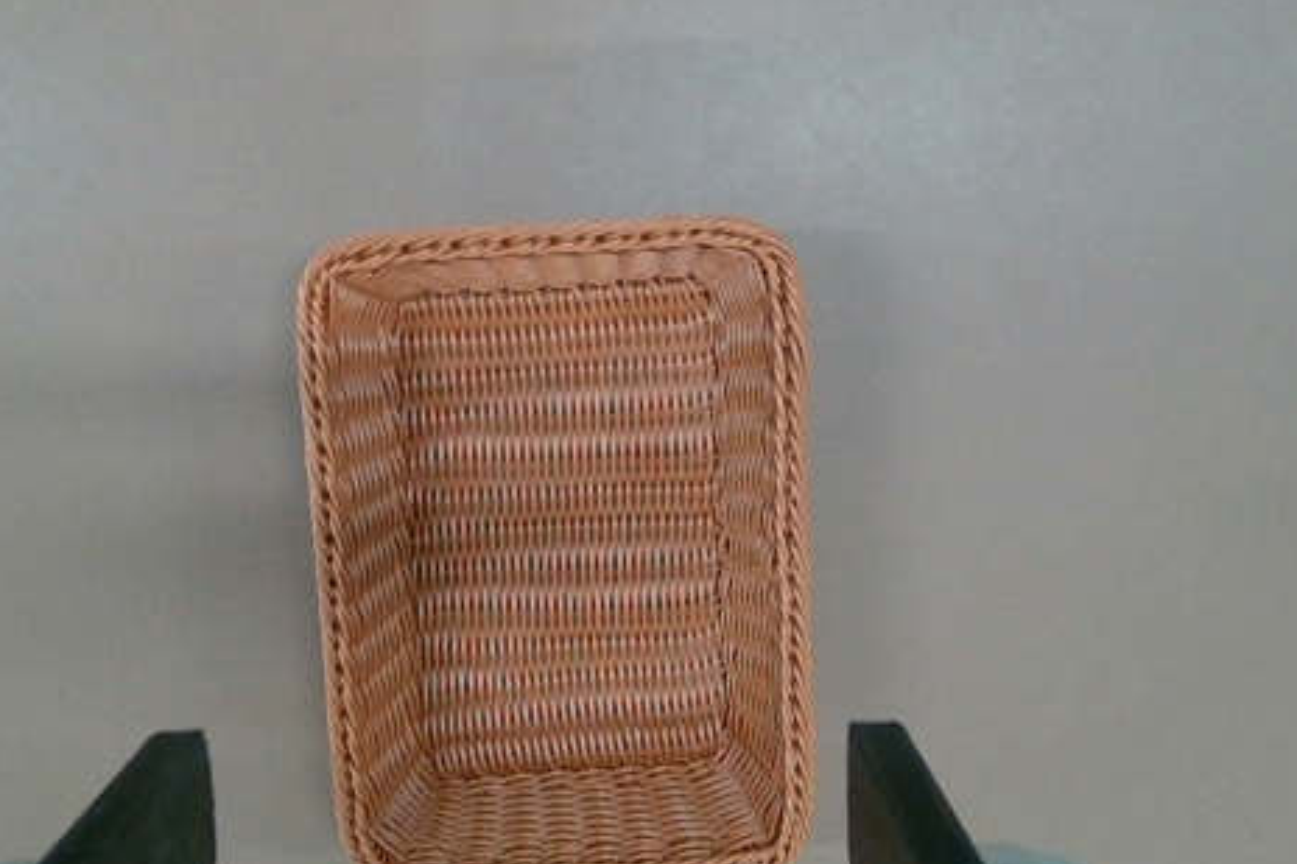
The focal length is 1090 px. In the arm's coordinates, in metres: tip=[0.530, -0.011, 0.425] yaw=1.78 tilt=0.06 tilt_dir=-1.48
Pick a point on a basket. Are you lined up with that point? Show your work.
Basket: at (554, 415)
Spot straight below the gripper: (619, 377)
Error right in the image ~ -0.035 m
Error up in the image ~ -0.020 m
Image right, in the arm's axes = (cos(yaw), sin(yaw)) = (cos(1.78), sin(1.78)) = (-0.208, 0.978)
Image up, in the arm's axes = (-sin(yaw), cos(yaw)) = (-0.978, -0.208)
Move = error right * image right + error up * image up = -0.035 * (-0.208, 0.978) + (-0.020) * (-0.978, -0.208) = (0.027, -0.030) m
New position = tip + move = (0.530, -0.011) + (0.027, -0.030) = (0.557, -0.041) m
Distance to move = sqrt(0.027**2 + (-0.030)**2) = 0.040 m
Lined up (within 0.02 m)? 0.040 >= 0.02, so no
